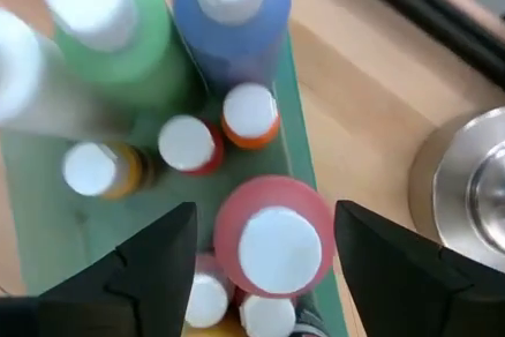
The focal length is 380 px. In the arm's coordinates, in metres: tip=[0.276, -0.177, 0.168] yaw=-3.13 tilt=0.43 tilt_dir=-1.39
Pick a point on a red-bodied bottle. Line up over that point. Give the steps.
Red-bodied bottle: at (276, 241)
Going straight down, the gripper lands at: (274, 215)
Error right in the image: about 0.000 m
Error up in the image: about -0.008 m
Image right, in the arm's axes = (cos(yaw), sin(yaw)) = (cos(-3.13), sin(-3.13)) = (-1.000, -0.012)
Image up, in the arm's axes = (-sin(yaw), cos(yaw)) = (0.012, -1.000)
Move = error right * image right + error up * image up = 0.000 * (-1.000, -0.012) + (-0.008) * (0.012, -1.000) = (0.000, 0.008) m
Goal = tip + move = (0.276, -0.177) + (0.000, 0.008) = (0.276, -0.169) m
Length of the move = sqrt(0.000^2 + 0.008^2) = 0.008 m
Already lined up (within 0.02 m)? 0.008 < 0.02, so yes
